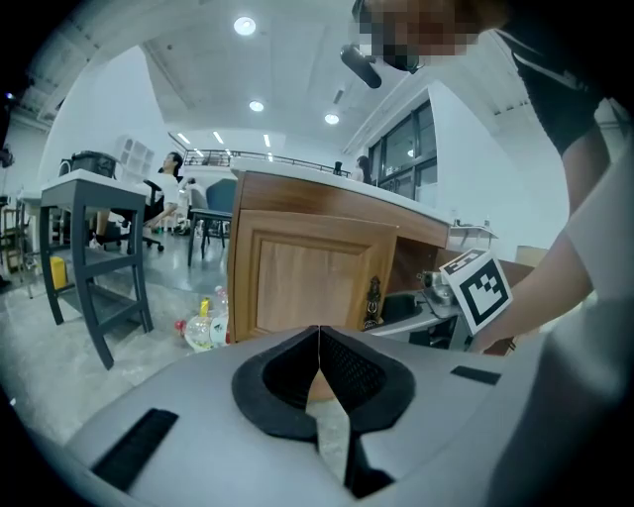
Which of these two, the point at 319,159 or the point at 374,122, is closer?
the point at 374,122

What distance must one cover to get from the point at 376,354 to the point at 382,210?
315 mm

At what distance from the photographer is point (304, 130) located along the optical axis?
502.7 centimetres

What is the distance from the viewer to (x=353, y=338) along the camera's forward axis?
88 millimetres

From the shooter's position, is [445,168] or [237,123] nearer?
[445,168]

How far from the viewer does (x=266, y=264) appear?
28.1 centimetres

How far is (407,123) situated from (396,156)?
3.700ft

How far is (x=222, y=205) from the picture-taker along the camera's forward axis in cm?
122.9

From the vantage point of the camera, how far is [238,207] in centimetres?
24.9

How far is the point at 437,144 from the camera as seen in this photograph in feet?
6.907

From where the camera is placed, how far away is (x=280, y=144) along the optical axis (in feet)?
17.468

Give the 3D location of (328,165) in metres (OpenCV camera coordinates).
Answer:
(0.466, -3.716, 5.974)

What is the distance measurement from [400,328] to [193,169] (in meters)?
7.413

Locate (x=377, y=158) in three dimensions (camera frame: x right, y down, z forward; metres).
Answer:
(2.188, -3.348, 4.697)

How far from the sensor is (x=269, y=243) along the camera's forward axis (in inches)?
10.87

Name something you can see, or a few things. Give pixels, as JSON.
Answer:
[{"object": "grey metal stand", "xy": [94, 249]}, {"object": "door", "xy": [308, 282]}]

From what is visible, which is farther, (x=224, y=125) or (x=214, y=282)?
(x=224, y=125)

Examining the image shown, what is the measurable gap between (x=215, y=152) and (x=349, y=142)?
5.628m
